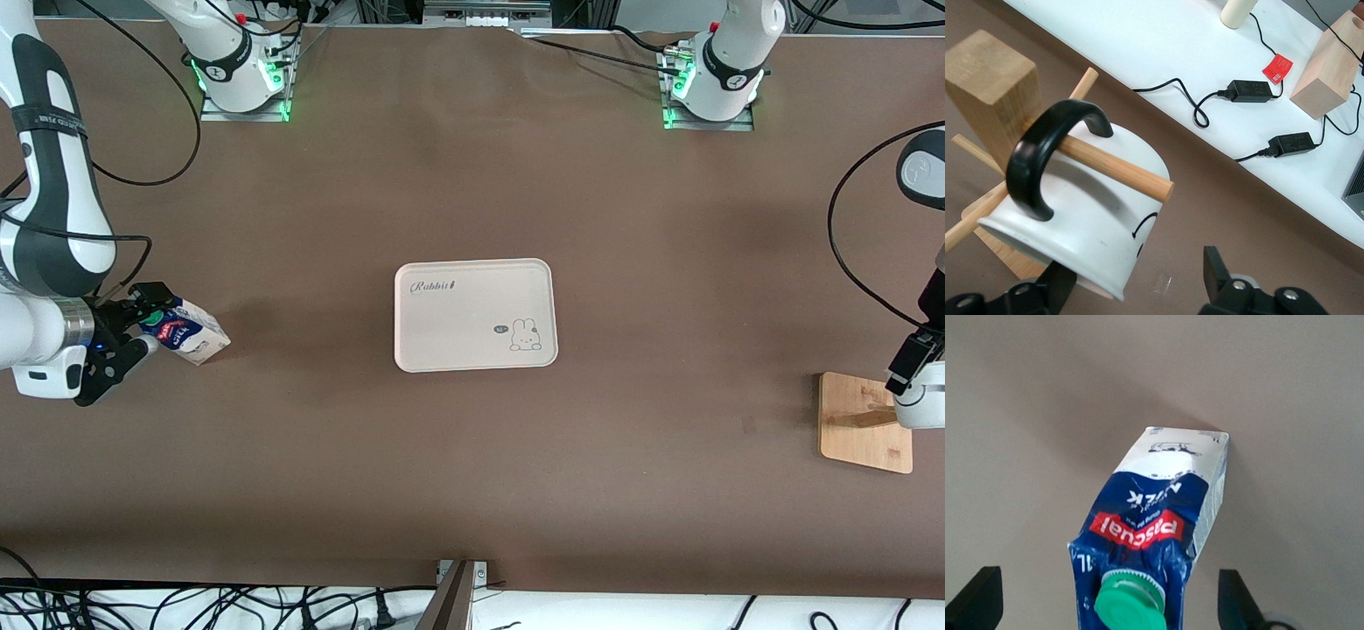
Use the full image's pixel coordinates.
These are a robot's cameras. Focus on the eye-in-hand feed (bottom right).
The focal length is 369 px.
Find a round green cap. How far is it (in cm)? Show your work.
Pixel: (1128, 605)
Edges: (1094, 607), (1163, 607)
Size in pixels = 1163 − 1094 = 69 px
Actual size ≈ 3.1 cm
Depth = focal length × actual size ÷ size in pixels = 369 × 3.1 ÷ 69 = 16.6 cm
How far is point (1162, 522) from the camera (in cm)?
17.8
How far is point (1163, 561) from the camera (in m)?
0.16
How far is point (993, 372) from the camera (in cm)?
36.2
